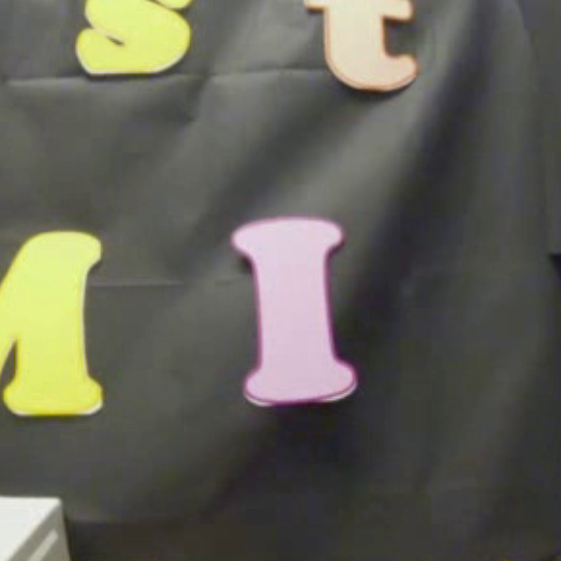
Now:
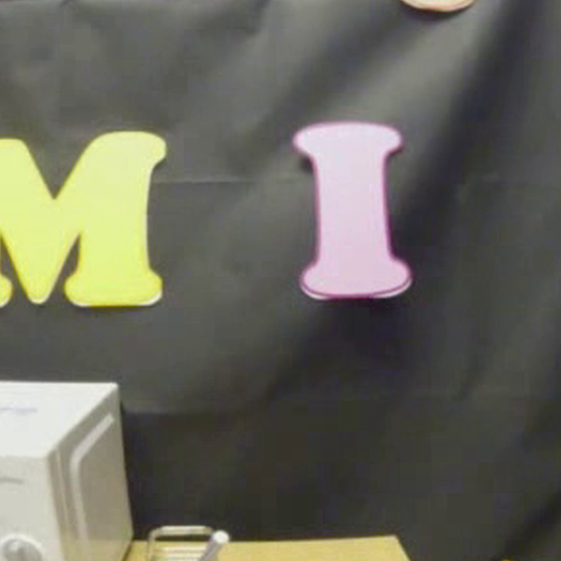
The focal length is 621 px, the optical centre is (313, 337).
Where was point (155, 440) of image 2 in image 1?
[103, 551]
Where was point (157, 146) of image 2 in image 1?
[92, 246]
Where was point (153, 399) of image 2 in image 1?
[99, 509]
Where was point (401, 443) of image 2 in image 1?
[355, 543]
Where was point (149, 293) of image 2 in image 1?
[90, 401]
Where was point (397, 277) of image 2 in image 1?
[342, 380]
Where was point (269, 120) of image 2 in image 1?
[207, 216]
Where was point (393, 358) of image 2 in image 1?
[342, 459]
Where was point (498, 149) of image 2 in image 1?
[442, 236]
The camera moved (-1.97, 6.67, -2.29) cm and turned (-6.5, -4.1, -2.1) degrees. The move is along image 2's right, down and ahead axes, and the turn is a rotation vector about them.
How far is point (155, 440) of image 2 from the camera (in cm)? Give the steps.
In image 1: (103, 551)
Lens distortion: too large to triangulate
Estimated depth ≈ 90.8 cm
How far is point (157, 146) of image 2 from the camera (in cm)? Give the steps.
In image 1: (92, 246)
Lens distortion: too large to triangulate
Estimated depth ≈ 89.5 cm
